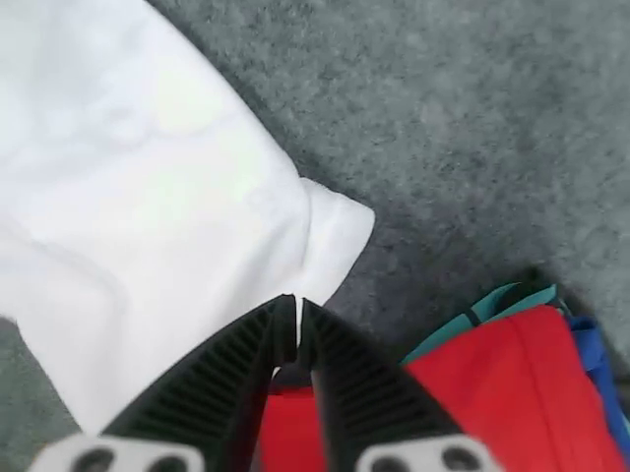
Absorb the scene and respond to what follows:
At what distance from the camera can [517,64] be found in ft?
0.701

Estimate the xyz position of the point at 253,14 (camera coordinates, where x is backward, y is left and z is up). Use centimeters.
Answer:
(-18.5, 3.0, 9.3)

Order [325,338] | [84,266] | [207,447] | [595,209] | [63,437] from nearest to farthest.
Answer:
[207,447] < [325,338] < [84,266] < [63,437] < [595,209]

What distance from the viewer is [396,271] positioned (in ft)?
0.748

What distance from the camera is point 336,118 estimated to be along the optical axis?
20.3cm

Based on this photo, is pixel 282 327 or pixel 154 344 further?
pixel 154 344

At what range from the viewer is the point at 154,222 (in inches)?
7.34

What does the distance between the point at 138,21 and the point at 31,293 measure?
122 millimetres

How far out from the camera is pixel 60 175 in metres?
0.184

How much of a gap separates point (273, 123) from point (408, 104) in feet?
0.209

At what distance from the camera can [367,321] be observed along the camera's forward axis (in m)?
0.232

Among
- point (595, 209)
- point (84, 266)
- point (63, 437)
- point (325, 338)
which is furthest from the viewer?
point (595, 209)

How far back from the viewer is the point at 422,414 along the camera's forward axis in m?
0.086

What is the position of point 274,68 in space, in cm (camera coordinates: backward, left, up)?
(-19.2, 2.2, 7.3)

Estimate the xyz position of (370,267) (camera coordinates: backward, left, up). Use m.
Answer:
(-0.225, -0.023, -0.016)

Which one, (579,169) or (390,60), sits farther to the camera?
(579,169)

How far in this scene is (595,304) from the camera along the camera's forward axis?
10.20 inches

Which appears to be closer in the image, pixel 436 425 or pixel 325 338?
pixel 436 425

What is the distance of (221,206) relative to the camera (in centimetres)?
18.8

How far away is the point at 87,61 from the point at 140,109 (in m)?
0.026

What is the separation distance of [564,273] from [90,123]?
0.249 m

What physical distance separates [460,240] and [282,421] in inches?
4.92
